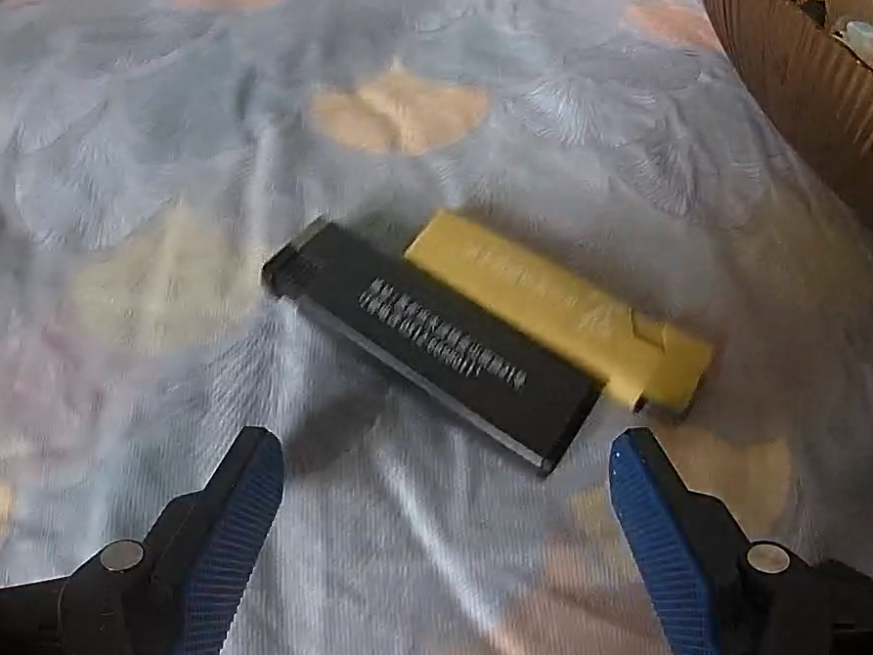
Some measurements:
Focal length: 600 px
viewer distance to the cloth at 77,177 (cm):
15.4
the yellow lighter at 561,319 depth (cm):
13.5
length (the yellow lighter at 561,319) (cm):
7.5
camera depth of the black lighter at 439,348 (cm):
12.7
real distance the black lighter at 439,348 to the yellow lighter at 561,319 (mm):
29
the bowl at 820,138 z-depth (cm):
13.8
